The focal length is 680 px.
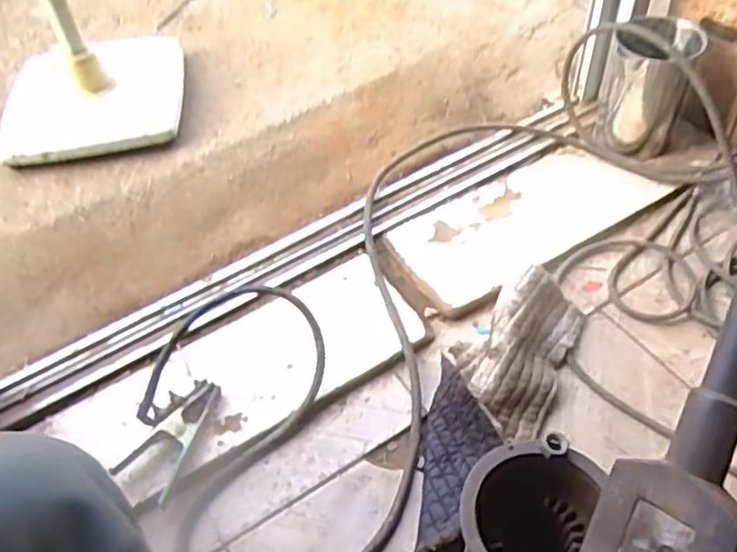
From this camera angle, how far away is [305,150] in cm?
116.6

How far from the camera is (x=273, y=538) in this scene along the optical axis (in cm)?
82.3

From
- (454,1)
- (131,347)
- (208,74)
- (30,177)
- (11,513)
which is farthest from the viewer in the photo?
(454,1)

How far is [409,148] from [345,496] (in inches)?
24.27

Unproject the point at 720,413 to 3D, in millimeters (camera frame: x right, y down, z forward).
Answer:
(132, 51, 266)

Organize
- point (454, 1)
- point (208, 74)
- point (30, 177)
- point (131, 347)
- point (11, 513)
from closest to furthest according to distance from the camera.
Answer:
point (11, 513), point (131, 347), point (30, 177), point (208, 74), point (454, 1)

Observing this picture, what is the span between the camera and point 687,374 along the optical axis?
36.71 inches

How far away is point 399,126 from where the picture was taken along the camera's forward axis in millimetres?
1215

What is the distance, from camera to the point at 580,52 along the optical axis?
119.2 cm

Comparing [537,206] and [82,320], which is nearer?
[82,320]

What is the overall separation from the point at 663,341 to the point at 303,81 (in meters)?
0.746

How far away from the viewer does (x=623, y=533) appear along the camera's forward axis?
0.911 feet

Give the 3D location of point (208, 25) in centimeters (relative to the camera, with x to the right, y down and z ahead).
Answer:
(-33.6, -52.6, 136.5)

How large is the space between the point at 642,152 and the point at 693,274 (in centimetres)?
25.9

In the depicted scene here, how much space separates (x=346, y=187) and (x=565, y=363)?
1.497 ft

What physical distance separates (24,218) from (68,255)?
0.102 meters

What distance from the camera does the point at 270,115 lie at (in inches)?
46.58

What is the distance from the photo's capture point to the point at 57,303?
986mm

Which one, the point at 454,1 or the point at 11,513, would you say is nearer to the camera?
the point at 11,513

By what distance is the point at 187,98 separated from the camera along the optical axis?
119.2 centimetres

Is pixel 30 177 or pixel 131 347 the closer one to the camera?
pixel 131 347

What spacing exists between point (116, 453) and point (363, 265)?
44.0 centimetres

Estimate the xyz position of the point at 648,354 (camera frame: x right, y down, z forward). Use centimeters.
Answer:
(38.1, 10.5, 95.9)
